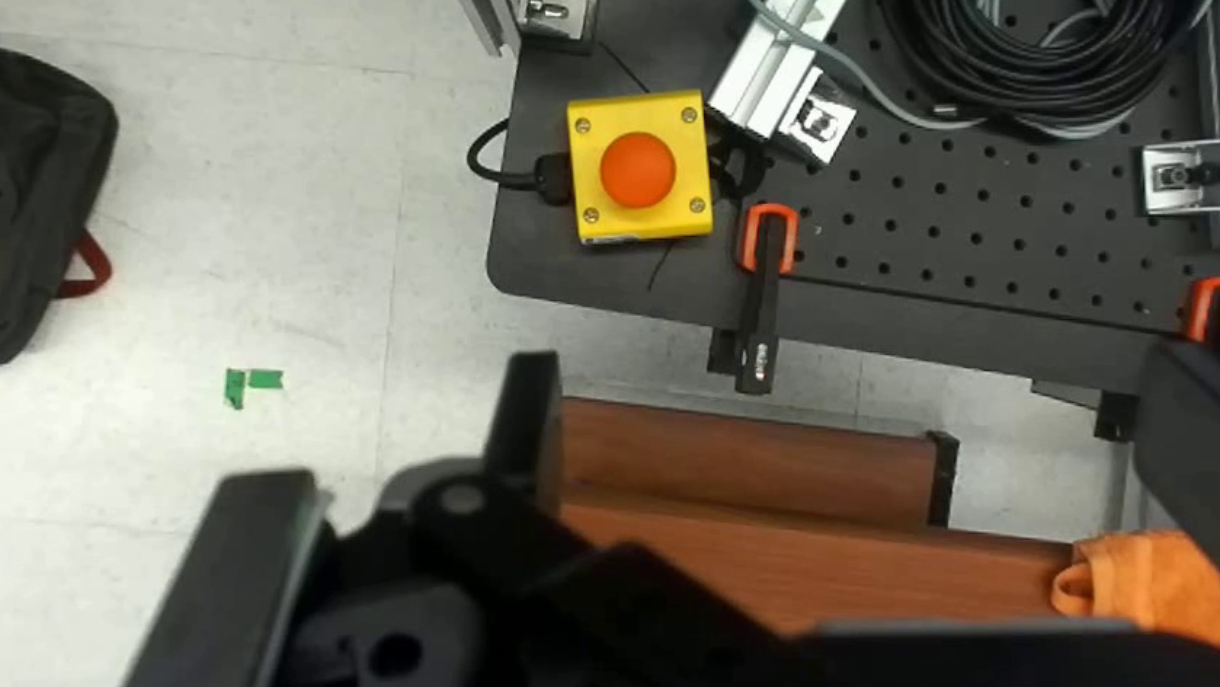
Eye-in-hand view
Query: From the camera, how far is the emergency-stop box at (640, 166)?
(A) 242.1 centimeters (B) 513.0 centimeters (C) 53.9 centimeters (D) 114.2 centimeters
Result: C
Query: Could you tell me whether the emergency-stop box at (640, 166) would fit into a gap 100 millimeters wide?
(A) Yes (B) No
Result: A
